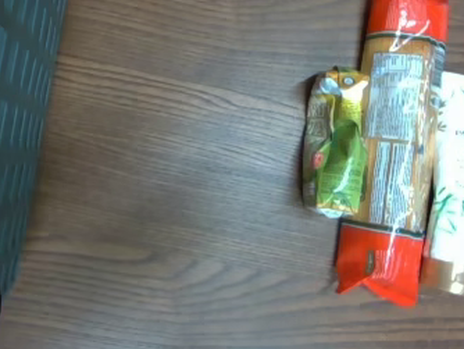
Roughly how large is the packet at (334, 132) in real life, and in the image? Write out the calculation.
Real span ≈ 12.8 cm
Edge pixels: (333, 217), (336, 68)
Span in pixels = √((336 - 333)² + (217 - 68)²) = 149 px
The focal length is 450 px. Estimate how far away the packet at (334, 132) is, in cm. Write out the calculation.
Depth = focal length · real span / span in pixels = 450 · 12.8 / 149 = 38.7 cm
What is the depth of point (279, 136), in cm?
44.2
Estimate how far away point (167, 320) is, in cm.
41.7
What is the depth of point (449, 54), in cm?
46.8
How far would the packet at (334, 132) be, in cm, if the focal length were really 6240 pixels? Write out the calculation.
Depth = focal length · real span / span in pixels = 6240 · 12.8 / 149 = 536.1 cm
